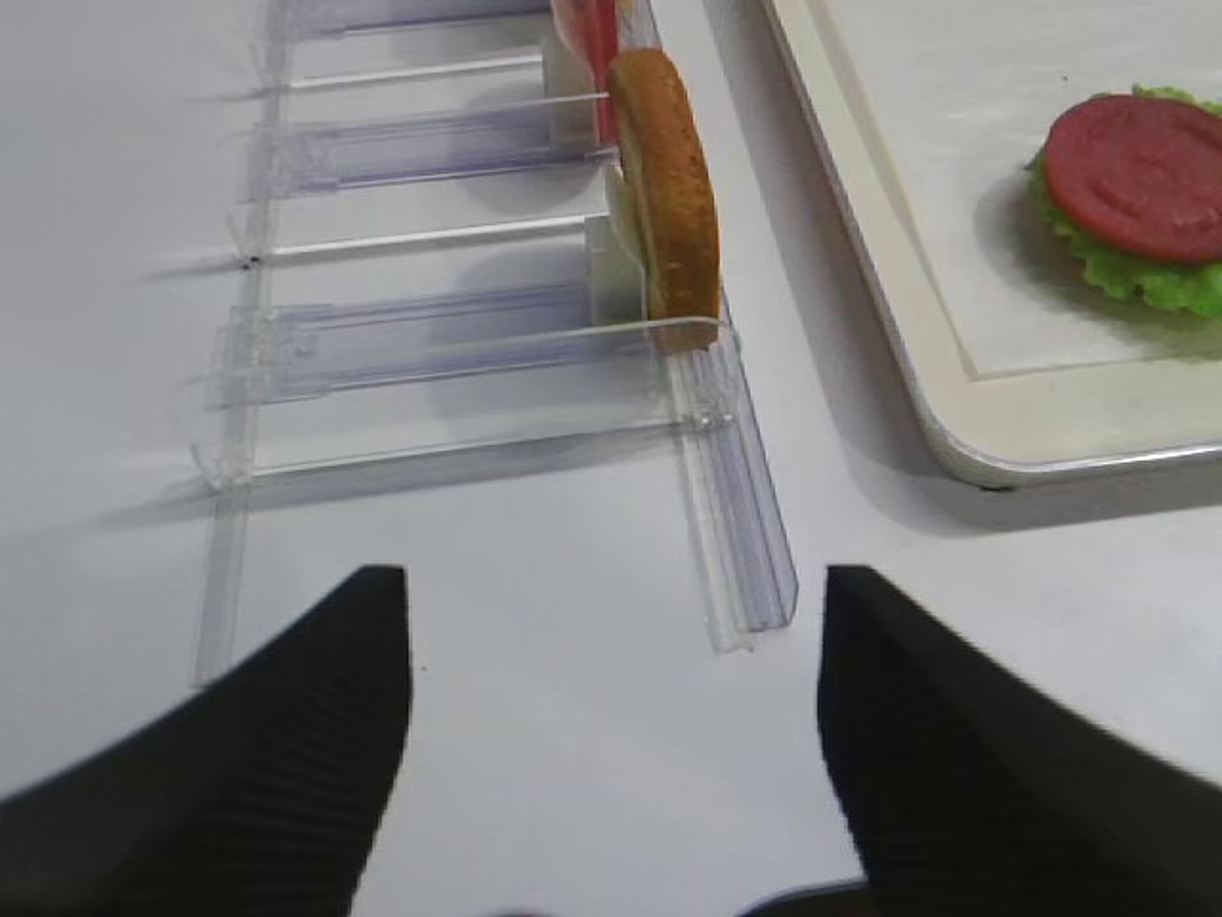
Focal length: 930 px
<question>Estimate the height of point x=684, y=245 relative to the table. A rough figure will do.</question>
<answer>Roughly 8 cm</answer>
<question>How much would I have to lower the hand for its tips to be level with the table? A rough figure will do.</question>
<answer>Roughly 16 cm</answer>
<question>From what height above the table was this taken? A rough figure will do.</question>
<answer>Roughly 28 cm</answer>
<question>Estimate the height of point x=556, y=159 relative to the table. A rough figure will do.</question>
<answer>Roughly 0 cm</answer>
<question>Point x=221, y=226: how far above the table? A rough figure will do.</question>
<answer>Roughly 0 cm</answer>
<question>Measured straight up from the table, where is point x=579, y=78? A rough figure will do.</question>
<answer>Roughly 4 cm</answer>
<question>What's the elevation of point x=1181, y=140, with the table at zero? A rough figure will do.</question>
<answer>Roughly 3 cm</answer>
